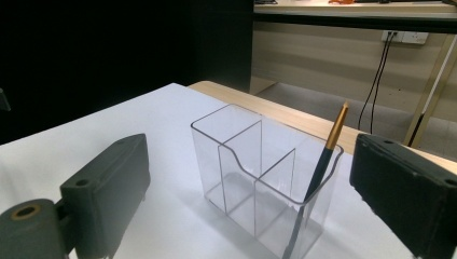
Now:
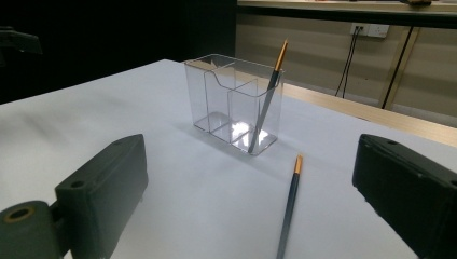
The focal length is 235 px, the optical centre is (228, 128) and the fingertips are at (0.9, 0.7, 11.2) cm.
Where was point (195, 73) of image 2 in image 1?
[204, 143]
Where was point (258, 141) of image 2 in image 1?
[297, 243]
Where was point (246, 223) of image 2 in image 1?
out of view
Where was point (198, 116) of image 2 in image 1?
[210, 179]
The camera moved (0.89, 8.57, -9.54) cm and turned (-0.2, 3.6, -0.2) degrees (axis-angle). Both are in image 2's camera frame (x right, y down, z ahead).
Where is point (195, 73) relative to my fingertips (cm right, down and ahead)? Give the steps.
Same point in image 1: (204, 143)
Lens distortion: small
With the camera's turn undone = (204, 143) rotated by (0.2, -3.6, 0.2) degrees = (189, 142)
Disparity in y = 142 - 73 = 69 px
Pixels from centre = 142 - 128 = 14 px
Depth = (focal length · move down - pixels from centre · move ahead) / disparity = (235 · 8.57 - 14 · (-9.54)) / 69 = (2013.95 - (-133.56)) / 69 = 2147.51 / 69 = 31.1 cm
Right of the camera = (x - centre x) · depth / focal length = (195 - 228) · 31.1 / 235 = -4.4 cm
Down from the camera = (y - centre y) · depth / focal length = (73 - 128) · 31.1 / 235 = -7.3 cm
From the fingertips = (right, down, depth) - fingertips = (-4.4, -7.3, 31.1) - (0.9, 0.7, 11.2) = (-5.3, -8.0, 19.9) cm
Would closing now pinch that exact spot? no
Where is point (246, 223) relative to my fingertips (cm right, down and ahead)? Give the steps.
Same point in image 1: out of view, so can't triangulate
Depth by eye ≈ 22.1 cm
Right of the camera = (x - centre x) · depth / focal length = (246 - 228) · 22.1 / 235 = 1.7 cm
Down from the camera = (y - centre y) · depth / focal length = (223 - 128) · 22.1 / 235 = 8.9 cm
From the fingertips = (right, down, depth) - fingertips = (1.7, 8.9, 22.1) - (0.9, 0.7, 11.2) = (0.8, 8.2, 10.9) cm
Would closing now pinch that exact spot? no
